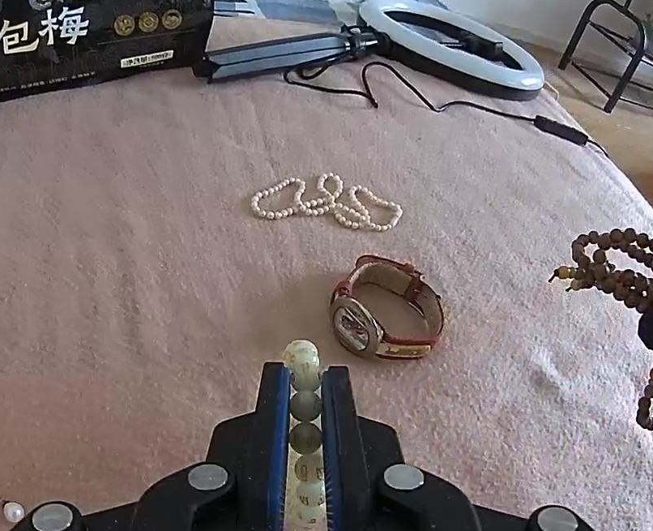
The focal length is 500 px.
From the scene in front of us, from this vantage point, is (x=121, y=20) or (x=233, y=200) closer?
(x=233, y=200)

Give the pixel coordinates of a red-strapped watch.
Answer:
[386, 310]

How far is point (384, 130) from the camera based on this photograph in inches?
15.89

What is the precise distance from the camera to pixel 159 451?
18.8cm

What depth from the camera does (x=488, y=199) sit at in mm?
374

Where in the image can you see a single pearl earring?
(10, 510)

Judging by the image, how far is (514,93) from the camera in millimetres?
522

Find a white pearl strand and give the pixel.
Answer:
(325, 204)

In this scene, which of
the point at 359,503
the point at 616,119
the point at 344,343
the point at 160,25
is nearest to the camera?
the point at 359,503

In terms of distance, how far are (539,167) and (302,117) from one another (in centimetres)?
22.9

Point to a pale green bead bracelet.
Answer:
[305, 431]

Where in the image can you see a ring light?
(450, 46)

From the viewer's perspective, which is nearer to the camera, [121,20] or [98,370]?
[98,370]

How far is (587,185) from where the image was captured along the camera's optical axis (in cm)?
44.2

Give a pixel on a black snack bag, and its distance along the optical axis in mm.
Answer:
(66, 2), 297 mm

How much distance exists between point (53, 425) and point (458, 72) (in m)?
0.49

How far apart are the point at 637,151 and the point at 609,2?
58.6 centimetres

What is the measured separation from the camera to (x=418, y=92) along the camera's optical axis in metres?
0.45

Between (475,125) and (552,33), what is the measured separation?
74.22 inches

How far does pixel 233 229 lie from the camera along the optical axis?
0.928 feet

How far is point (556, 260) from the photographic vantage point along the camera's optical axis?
0.34 metres

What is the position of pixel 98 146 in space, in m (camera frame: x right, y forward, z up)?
(-0.152, 0.304, 0.080)

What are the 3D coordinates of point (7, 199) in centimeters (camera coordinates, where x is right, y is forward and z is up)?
(-19.0, 25.3, 3.9)
